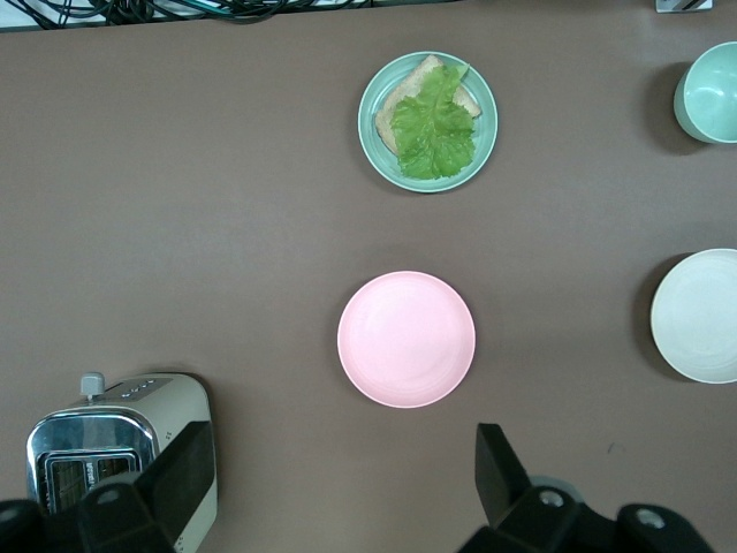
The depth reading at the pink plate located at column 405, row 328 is 26.0 inches.
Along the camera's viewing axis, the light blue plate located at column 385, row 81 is 25.1 inches out.
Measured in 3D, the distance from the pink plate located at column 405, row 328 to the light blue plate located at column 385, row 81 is 14.2 inches.
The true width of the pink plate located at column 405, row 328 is 7.8 inches.
